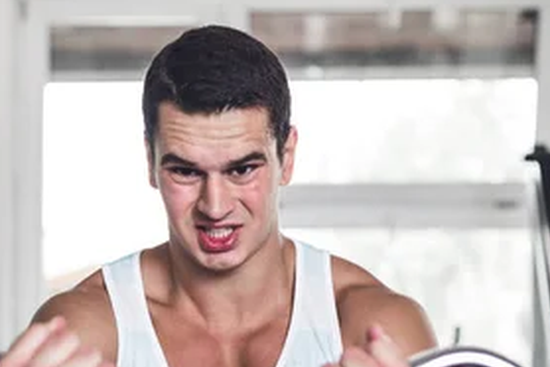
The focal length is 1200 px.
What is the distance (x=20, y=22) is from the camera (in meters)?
3.90

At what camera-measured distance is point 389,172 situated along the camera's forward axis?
3.91m

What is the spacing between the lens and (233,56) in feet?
5.28

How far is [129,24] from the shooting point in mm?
3951

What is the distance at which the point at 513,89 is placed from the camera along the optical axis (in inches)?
156

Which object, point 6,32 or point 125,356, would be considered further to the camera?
point 6,32

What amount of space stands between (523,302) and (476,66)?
78cm

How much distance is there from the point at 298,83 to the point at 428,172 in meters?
0.51

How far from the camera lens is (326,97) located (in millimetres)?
3927

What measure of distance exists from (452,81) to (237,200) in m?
2.44

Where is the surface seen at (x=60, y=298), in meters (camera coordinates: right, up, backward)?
(-0.29, -0.15, -1.60)

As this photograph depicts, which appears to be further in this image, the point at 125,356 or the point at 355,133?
the point at 355,133

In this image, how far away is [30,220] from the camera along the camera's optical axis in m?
3.85

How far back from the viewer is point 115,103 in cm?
393

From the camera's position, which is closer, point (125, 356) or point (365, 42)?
point (125, 356)

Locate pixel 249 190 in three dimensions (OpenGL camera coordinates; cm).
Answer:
(-3, -1, -160)

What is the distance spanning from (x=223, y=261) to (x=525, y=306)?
7.99 feet

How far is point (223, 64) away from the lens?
1.60 m

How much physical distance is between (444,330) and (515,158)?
601 mm

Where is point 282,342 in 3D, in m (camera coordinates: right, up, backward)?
(0.01, -0.22, -1.66)

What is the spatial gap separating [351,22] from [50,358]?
3091 mm
